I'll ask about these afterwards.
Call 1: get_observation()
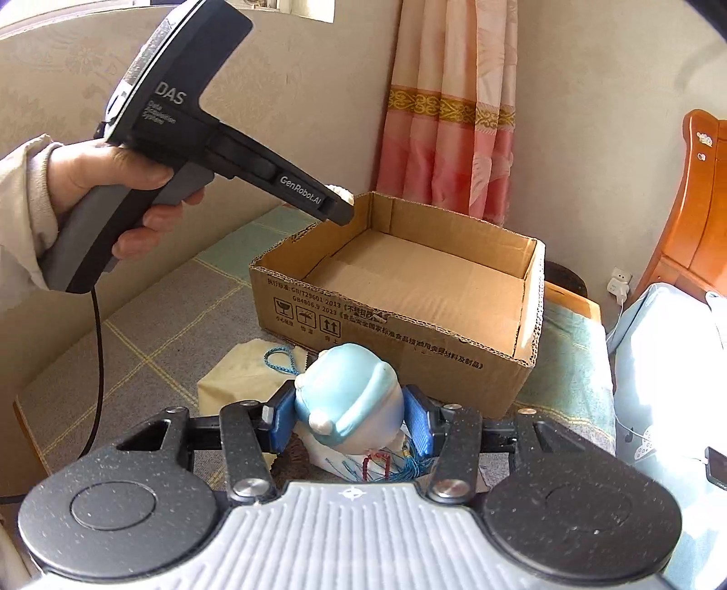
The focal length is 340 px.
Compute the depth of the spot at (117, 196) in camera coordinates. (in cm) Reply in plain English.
Somewhere near 12.5 centimeters.

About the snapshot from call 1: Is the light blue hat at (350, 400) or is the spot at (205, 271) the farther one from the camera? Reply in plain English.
The spot at (205, 271) is the more distant one.

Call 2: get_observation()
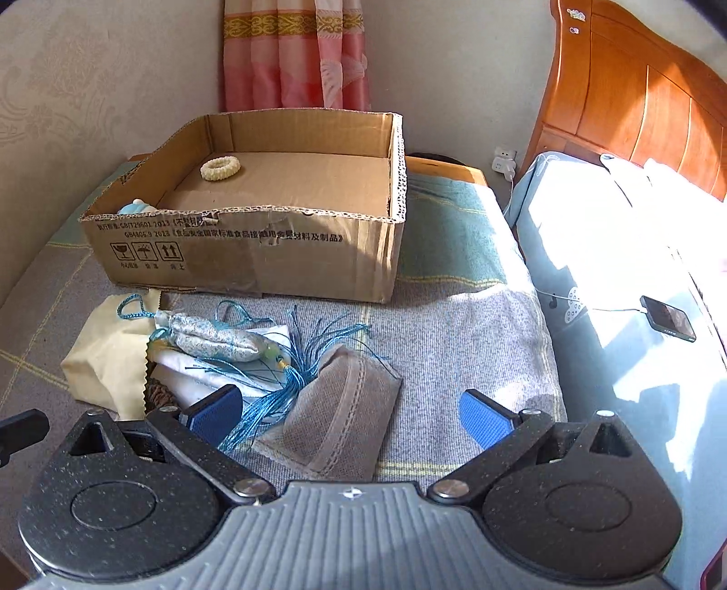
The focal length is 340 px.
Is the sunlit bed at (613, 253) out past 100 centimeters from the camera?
no

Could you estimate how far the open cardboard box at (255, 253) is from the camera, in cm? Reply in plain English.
Its depth is about 21.5 centimeters.

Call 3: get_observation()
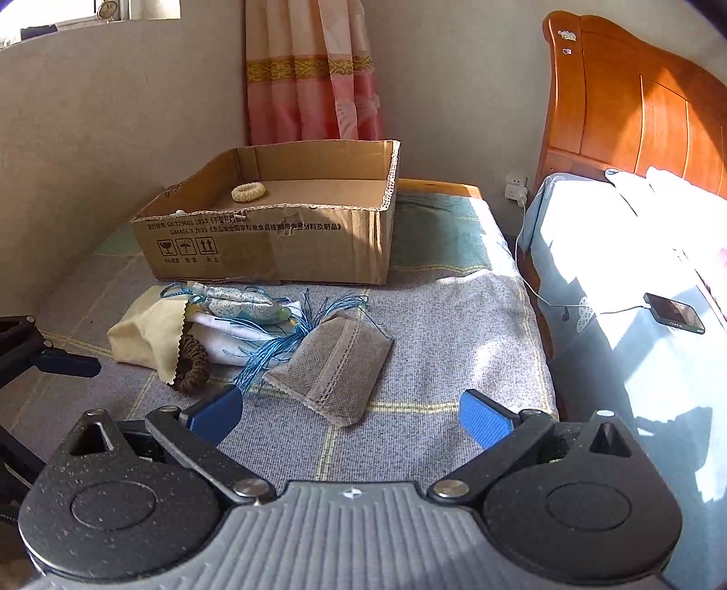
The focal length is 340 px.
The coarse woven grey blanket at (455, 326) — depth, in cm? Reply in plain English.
Maybe 26.1 centimeters.

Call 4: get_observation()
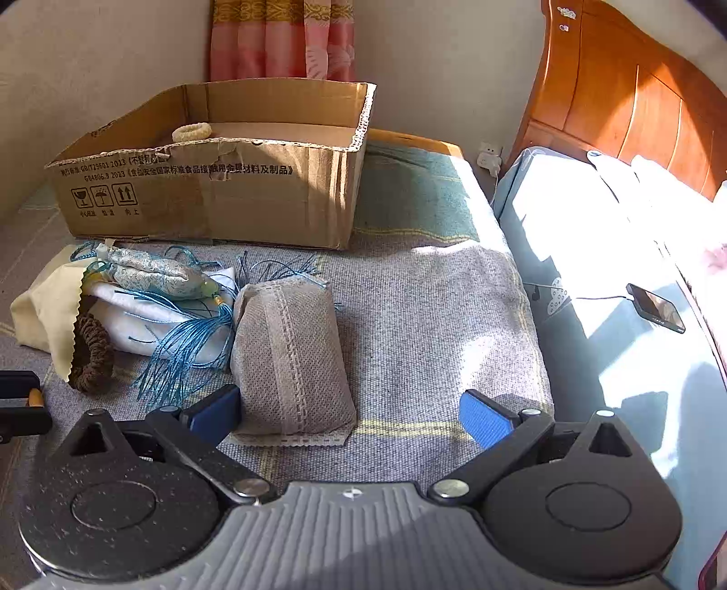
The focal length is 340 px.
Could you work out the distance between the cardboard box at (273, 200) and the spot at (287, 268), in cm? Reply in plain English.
About 4.5 centimeters.

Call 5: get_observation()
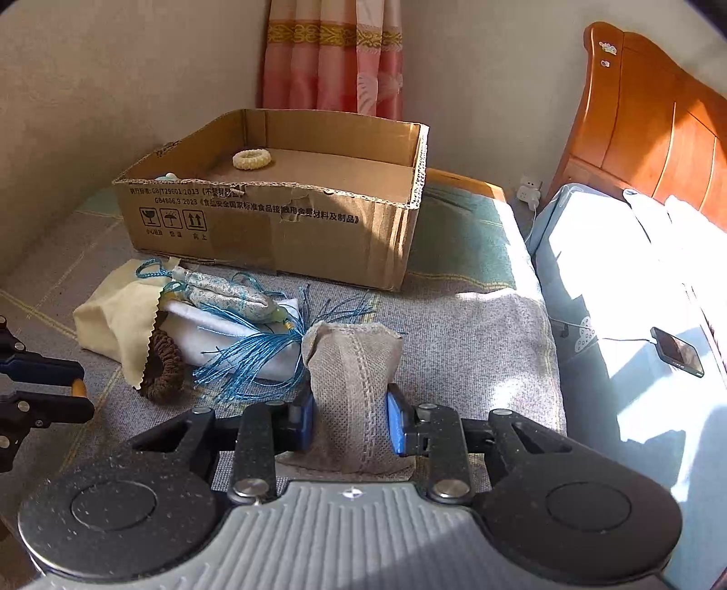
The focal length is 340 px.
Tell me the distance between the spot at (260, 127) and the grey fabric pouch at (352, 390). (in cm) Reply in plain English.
40.6 centimeters

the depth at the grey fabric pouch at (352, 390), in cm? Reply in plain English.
Looks like 13.4 centimeters.

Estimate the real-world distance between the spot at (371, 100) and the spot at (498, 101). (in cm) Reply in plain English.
52.0 centimeters

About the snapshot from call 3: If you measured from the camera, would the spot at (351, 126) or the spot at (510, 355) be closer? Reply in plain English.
The spot at (510, 355) is closer.

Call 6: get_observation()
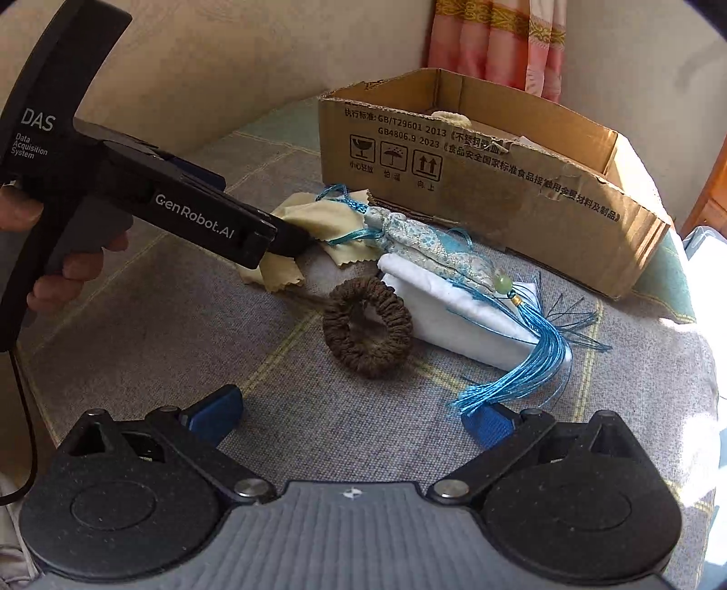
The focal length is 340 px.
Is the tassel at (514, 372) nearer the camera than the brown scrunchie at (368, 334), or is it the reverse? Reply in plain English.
I'd say the tassel.

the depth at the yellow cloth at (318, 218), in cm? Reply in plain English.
Estimated at 18.4 centimeters.

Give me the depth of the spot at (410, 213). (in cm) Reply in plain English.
Roughly 23.6 centimeters from the viewpoint.

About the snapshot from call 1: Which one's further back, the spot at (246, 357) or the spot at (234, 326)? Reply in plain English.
The farther one is the spot at (234, 326).

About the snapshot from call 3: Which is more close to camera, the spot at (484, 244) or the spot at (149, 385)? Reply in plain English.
It looks like the spot at (149, 385) is nearer.

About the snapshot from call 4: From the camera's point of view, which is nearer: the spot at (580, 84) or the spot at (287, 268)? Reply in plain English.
The nearer one is the spot at (287, 268).

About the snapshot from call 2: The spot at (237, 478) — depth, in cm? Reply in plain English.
Approximately 6.3 centimeters.

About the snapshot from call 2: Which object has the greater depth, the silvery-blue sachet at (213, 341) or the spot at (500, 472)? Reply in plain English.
the silvery-blue sachet at (213, 341)

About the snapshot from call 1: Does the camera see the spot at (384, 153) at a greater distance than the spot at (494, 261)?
yes

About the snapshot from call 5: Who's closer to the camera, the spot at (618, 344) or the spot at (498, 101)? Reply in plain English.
The spot at (618, 344) is closest.

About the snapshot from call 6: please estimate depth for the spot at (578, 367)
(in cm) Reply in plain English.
Estimated at 16.2 centimeters.

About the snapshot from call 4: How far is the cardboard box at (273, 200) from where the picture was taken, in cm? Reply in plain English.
It's about 19.5 centimeters away.

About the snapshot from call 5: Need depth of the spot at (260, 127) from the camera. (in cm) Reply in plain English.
It's about 39.8 centimeters away.

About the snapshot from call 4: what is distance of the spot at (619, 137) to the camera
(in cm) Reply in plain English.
Approximately 74.6 centimeters.

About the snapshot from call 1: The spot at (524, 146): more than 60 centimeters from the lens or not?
yes

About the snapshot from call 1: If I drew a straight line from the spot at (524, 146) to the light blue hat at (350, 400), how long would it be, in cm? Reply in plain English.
I'd say 117.9 centimeters.

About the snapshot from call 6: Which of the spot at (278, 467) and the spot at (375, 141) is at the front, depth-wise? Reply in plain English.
Looks like the spot at (278, 467).

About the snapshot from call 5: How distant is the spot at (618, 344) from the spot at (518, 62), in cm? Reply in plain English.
roughly 94.7 centimeters

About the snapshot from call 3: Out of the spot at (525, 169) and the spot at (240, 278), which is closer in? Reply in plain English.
Going with the spot at (240, 278).

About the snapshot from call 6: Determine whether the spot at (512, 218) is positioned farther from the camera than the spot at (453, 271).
yes

